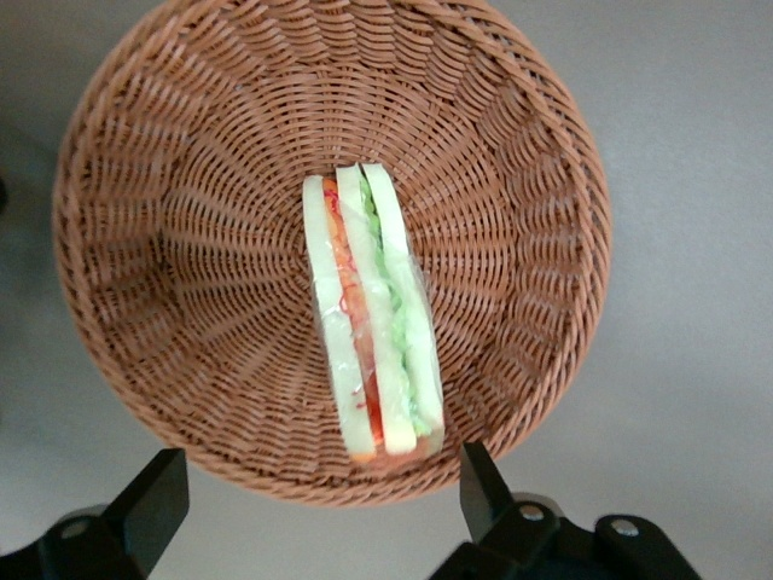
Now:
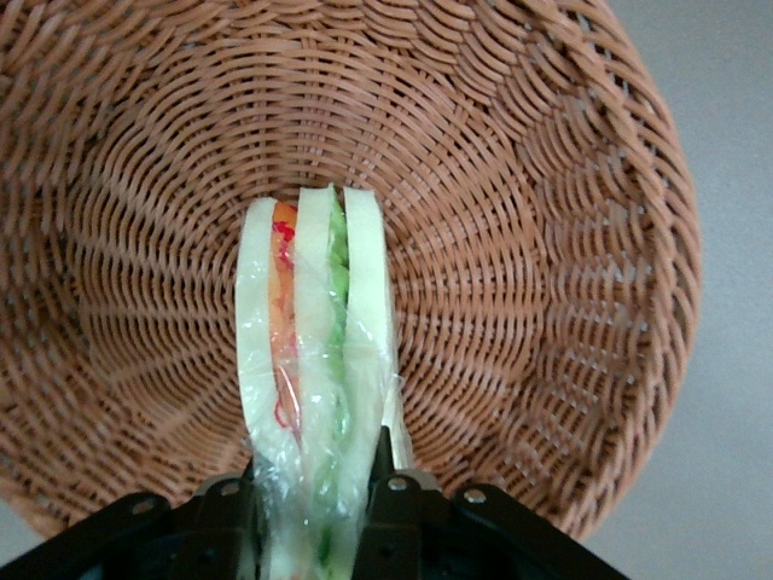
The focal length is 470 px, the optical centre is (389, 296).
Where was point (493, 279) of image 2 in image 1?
[473, 223]
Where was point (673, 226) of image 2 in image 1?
[582, 163]
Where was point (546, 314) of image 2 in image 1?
[516, 245]
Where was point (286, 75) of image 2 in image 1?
[309, 98]
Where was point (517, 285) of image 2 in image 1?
[491, 226]
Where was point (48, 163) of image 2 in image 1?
[150, 183]
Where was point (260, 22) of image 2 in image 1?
[287, 64]
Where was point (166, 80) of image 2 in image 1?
[225, 113]
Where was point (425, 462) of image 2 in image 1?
[444, 370]
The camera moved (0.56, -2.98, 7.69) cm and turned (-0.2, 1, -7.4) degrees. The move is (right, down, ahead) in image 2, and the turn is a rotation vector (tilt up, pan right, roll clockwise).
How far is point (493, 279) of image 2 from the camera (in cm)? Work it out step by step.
Same point in image 1: (473, 223)
Lens distortion: small
Without the rotation = (473, 223) rotated by (0.2, -1, 7.4) degrees = (473, 232)
Parallax in y = 232 - 279 = -47 px
Pixels from centre = 232 - 296 = -64 px
Depth = (focal length * move down - pixels from centre * move ahead) / parallax = (470 * (-2.98) - (-64) * 7.69) / (-47) = (-1400.6 - (-492.16)) / (-47) = -908.44 / (-47) = 19.3 cm
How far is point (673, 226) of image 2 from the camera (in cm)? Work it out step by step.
Same point in image 1: (582, 163)
Lens distortion: small
Without the rotation = (582, 163) rotated by (0.2, -1, 7.4) degrees = (588, 187)
Parallax in x = 588 - 673 = -85 px
Pixels from centre = 588 - 389 = 199 px
Depth = (focal length * move right - pixels from centre * move ahead) / parallax = (470 * 0.56 - 199 * 7.69) / (-85) = (263.2 - 1530.31) / (-85) = -1267.11 / (-85) = 14.9 cm
